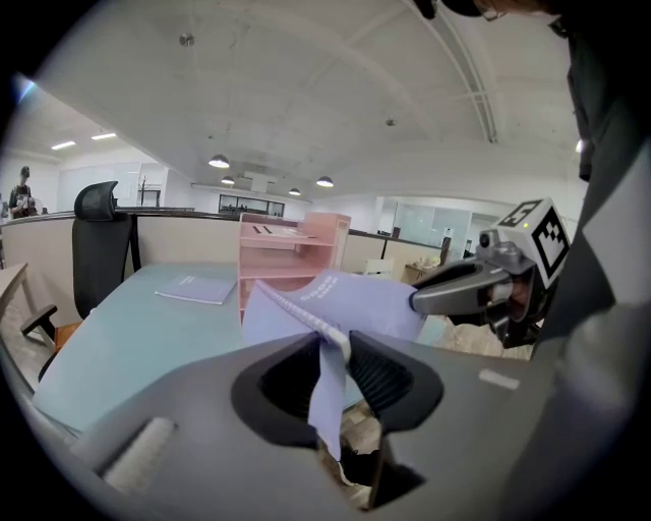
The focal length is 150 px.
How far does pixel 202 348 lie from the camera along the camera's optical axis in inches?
9.84

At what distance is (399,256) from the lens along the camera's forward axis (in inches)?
63.56

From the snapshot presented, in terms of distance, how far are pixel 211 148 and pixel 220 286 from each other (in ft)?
18.826

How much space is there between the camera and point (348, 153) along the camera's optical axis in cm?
414.8

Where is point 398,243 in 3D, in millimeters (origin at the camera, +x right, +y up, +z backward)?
(756, 152, -1553)

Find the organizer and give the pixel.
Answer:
(287, 255)

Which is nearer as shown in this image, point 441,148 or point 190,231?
point 190,231

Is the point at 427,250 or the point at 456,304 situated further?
the point at 427,250

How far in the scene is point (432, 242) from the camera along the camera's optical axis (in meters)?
4.537

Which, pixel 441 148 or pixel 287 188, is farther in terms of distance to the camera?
pixel 287 188

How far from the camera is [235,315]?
0.386 meters

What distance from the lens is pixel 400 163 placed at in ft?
11.357

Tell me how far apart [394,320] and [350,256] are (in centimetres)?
108.8

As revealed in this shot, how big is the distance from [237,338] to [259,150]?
227.03 inches

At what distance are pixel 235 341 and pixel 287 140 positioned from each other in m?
5.109

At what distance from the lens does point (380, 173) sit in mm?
3979

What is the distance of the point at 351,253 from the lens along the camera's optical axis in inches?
48.53

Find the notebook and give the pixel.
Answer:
(351, 303)

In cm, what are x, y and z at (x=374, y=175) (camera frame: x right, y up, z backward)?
(140.5, 246.9, -414.7)
